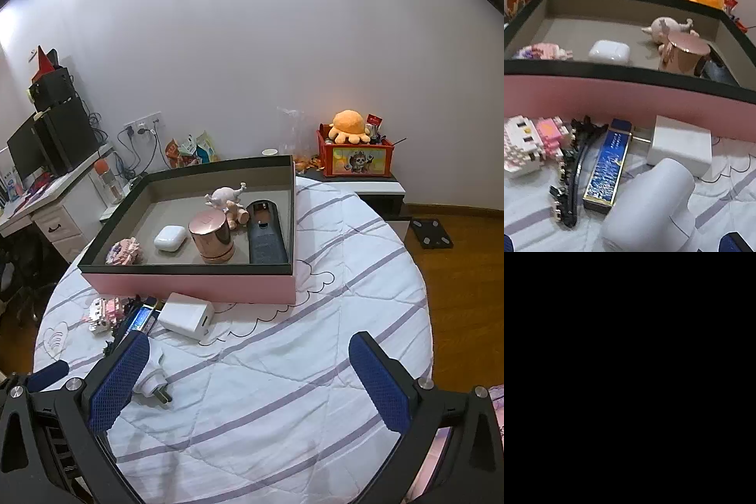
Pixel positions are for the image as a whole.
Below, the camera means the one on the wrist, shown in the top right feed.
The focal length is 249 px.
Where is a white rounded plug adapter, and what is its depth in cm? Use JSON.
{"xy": [654, 214], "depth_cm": 12.6}
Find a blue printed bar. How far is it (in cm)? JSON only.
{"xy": [608, 168], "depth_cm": 17.6}
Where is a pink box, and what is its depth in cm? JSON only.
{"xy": [632, 106], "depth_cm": 19.9}
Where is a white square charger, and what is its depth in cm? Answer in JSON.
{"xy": [680, 144], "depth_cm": 18.9}
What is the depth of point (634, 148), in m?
0.207
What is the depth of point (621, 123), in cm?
20.2
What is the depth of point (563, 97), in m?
0.193
